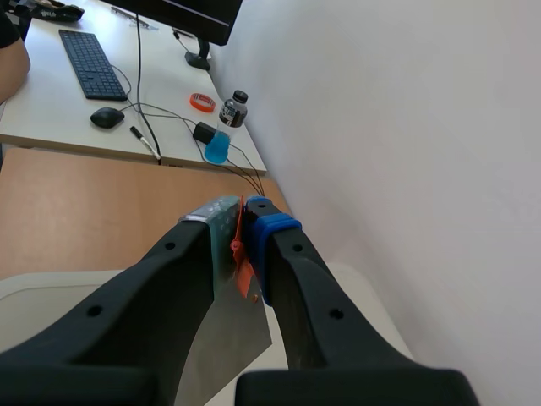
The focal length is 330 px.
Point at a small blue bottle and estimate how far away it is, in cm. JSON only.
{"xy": [233, 112], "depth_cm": 88.3}
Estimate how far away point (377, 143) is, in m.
0.74
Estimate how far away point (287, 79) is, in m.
1.04
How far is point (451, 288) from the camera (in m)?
0.59
